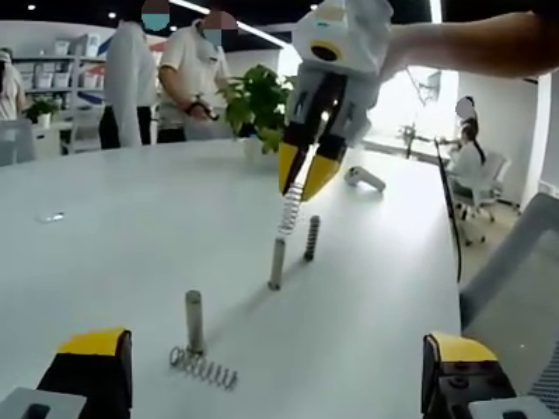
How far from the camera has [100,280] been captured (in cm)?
27.4

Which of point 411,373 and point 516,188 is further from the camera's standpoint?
point 516,188

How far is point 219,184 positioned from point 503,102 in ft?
17.296

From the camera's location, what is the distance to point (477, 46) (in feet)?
0.756

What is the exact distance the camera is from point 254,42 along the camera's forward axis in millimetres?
5594

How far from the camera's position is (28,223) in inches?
14.03

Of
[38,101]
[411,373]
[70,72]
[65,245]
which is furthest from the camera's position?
[70,72]

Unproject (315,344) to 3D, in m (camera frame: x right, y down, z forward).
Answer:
(0.031, 0.117, 0.238)

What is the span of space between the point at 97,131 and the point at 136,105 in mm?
1514

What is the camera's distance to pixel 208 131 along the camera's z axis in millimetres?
1541

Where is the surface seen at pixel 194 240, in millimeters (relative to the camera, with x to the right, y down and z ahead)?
(-121, 44, 404)

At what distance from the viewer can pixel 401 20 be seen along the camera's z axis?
3907 millimetres

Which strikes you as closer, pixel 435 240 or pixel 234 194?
pixel 435 240

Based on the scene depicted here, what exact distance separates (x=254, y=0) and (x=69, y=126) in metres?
3.675

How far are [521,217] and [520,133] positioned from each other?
206.40 inches

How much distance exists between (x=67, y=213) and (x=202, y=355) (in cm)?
38.7

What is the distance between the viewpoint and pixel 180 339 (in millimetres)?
221

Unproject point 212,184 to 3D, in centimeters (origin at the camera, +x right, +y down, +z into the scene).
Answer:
(-16.3, -6.0, 70.1)

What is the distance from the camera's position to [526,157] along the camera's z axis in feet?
12.054

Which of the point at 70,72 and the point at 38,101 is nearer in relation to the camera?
the point at 38,101

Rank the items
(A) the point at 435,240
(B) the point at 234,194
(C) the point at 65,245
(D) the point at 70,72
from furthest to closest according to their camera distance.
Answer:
1. (D) the point at 70,72
2. (B) the point at 234,194
3. (A) the point at 435,240
4. (C) the point at 65,245

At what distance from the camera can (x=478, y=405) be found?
0.054 m

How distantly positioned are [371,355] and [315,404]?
0.075 metres
